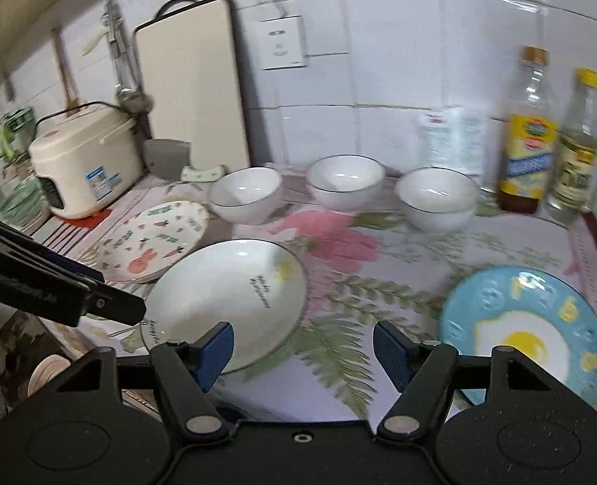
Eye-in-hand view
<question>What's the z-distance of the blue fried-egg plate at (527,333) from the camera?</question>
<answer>The blue fried-egg plate at (527,333) sits about 28.8cm away.</answer>
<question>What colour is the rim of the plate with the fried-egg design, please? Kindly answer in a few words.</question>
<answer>Light blue</answer>
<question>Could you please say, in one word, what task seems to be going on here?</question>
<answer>Tidying</answer>
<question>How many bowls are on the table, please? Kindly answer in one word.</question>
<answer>Three</answer>
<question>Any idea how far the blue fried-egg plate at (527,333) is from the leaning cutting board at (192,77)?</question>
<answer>The distance is about 69.4cm.</answer>
